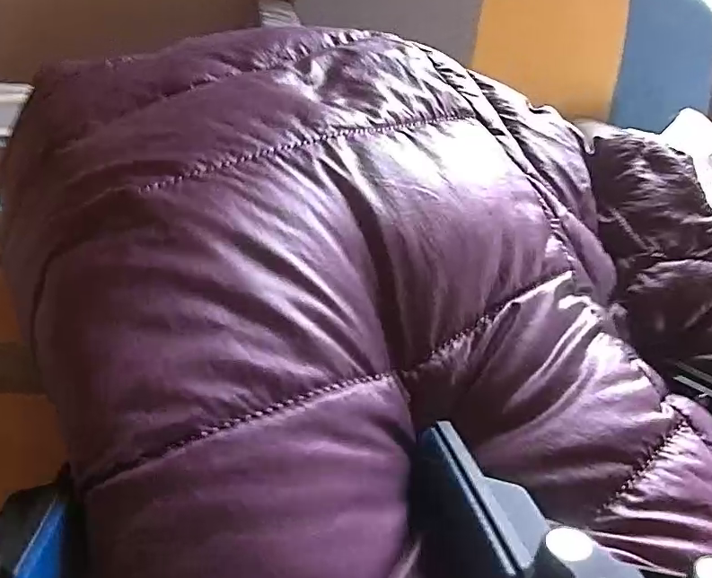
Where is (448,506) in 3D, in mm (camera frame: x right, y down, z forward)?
(19, 41, 100)

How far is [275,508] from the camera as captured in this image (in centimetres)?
8.8

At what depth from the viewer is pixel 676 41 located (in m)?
1.17

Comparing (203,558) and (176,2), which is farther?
(176,2)

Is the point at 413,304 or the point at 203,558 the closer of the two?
the point at 203,558

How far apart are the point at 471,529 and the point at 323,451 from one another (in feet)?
0.10

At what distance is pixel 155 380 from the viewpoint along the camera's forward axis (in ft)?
0.32

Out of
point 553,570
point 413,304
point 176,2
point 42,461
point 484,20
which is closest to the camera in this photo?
point 553,570

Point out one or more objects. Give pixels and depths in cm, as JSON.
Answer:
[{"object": "purple quilted jacket", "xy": [308, 256], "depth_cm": 12.1}]

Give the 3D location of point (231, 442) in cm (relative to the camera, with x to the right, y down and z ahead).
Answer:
(-2.2, 2.7, 9.3)

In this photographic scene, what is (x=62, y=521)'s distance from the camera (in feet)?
0.27

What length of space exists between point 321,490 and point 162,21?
1420 millimetres

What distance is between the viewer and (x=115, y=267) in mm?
110

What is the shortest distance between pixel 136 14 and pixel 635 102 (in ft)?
4.19

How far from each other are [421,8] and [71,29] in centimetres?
89.4

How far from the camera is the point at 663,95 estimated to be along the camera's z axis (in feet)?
4.02

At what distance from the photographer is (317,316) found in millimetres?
117

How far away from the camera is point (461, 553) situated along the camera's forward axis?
3.63 inches
